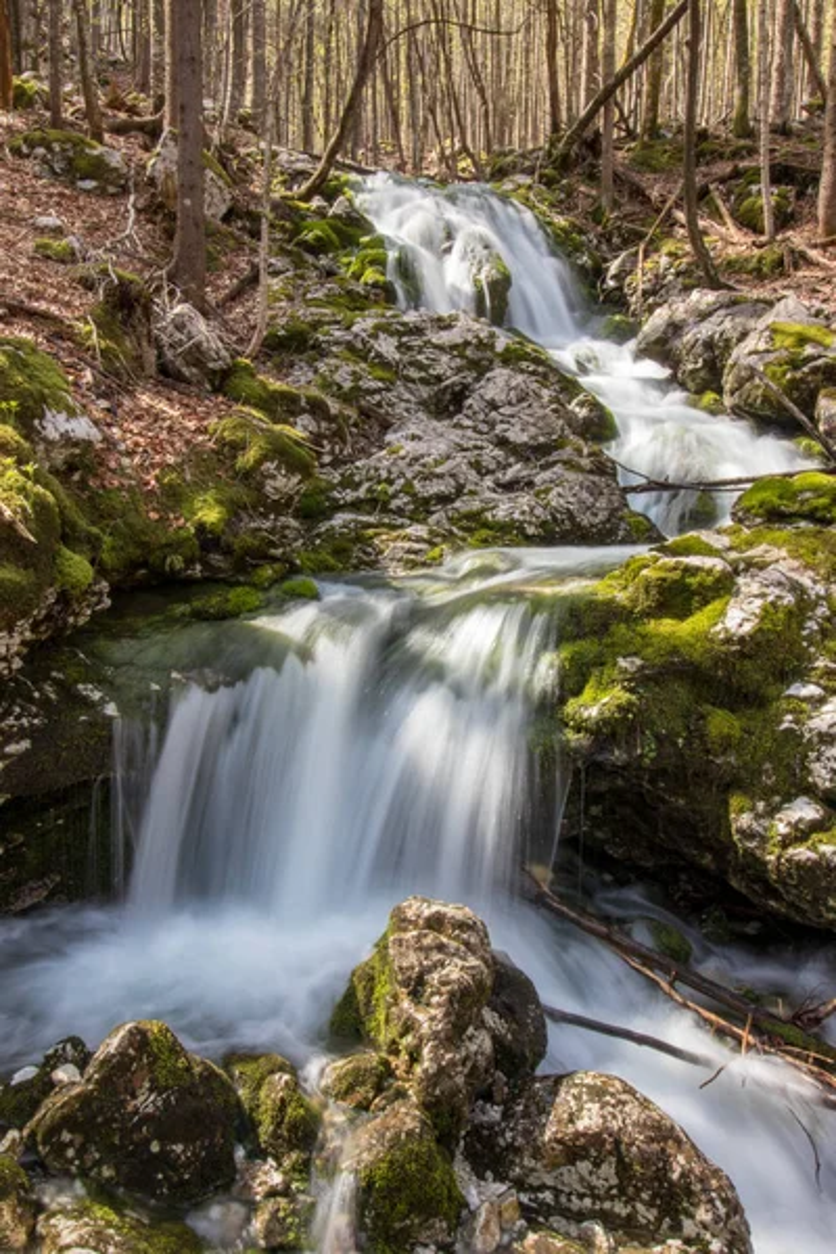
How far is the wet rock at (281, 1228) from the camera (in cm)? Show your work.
Edge pixels: (251, 1222), (311, 1222)
Real span ≈ 24.0 cm
Span in pixels = 311 - 251 = 60 px
Focal length ≈ 820 px
Depth = focal length · real span / span in pixels = 820 · 24.0 / 60 = 328.0 cm
